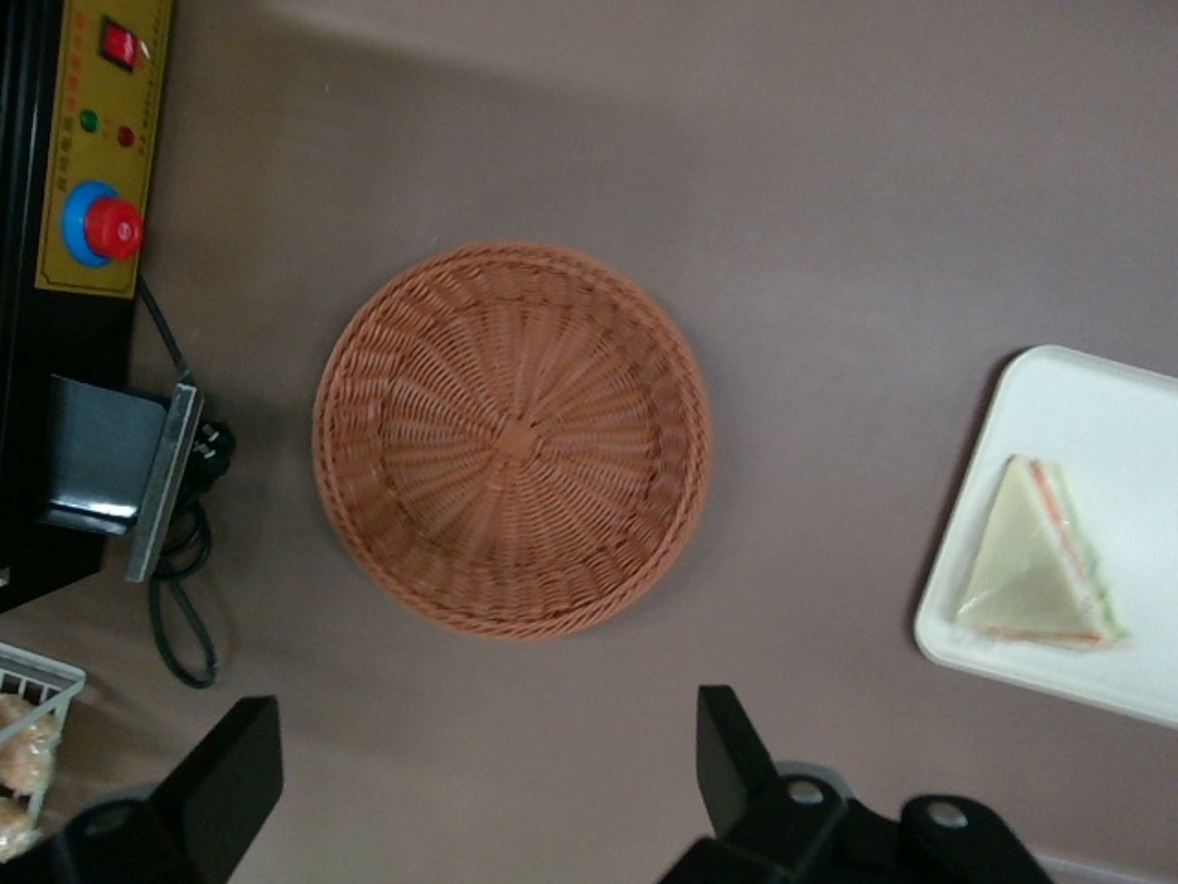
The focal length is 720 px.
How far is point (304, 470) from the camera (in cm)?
58.6
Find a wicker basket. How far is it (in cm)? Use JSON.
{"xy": [512, 428], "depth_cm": 56.5}
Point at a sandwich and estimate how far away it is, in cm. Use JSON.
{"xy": [1037, 588], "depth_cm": 57.6}
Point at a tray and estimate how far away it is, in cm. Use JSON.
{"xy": [1077, 409], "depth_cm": 55.7}
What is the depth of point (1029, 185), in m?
0.535
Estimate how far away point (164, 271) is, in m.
0.566
